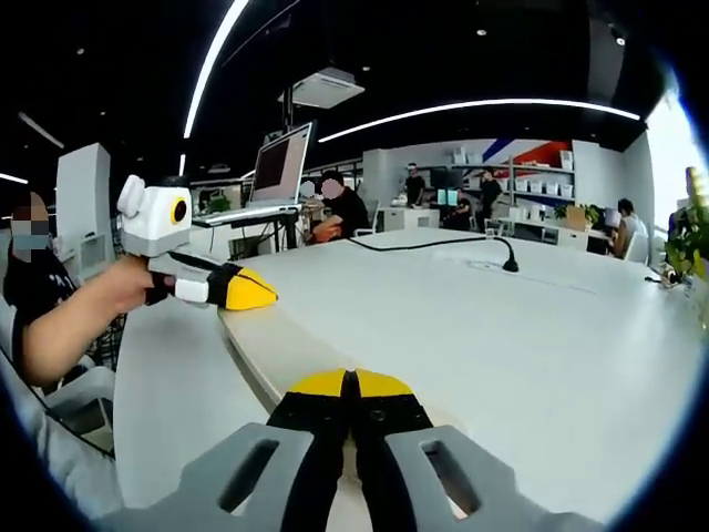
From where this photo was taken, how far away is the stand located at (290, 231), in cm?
78.3cm
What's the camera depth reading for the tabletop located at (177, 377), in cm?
13.9cm
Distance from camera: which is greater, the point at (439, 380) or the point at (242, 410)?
The point at (439, 380)
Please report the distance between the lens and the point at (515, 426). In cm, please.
9.2cm
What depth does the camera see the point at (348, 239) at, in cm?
77.8cm
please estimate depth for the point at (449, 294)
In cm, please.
31.0cm
